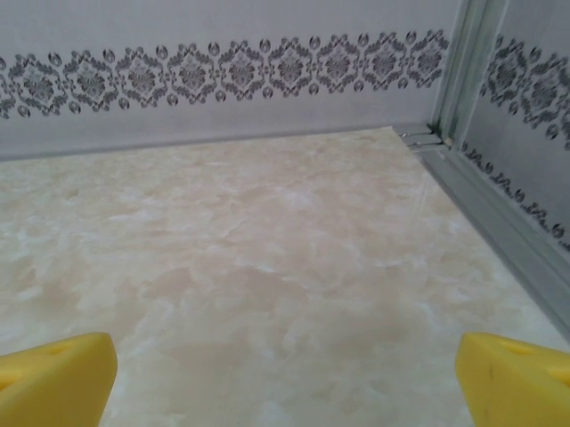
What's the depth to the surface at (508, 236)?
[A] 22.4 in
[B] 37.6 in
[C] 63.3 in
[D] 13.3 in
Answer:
[D] 13.3 in
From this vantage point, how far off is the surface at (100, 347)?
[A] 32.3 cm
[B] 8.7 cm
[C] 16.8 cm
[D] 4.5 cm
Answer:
[B] 8.7 cm
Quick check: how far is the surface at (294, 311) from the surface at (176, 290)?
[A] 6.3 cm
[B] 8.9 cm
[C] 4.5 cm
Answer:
[B] 8.9 cm
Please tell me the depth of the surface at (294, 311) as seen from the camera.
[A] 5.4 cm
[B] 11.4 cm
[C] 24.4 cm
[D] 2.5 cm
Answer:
[C] 24.4 cm
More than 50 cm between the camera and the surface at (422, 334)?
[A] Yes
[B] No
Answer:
[B] No
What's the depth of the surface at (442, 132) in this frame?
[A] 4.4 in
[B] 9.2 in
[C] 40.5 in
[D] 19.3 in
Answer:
[D] 19.3 in
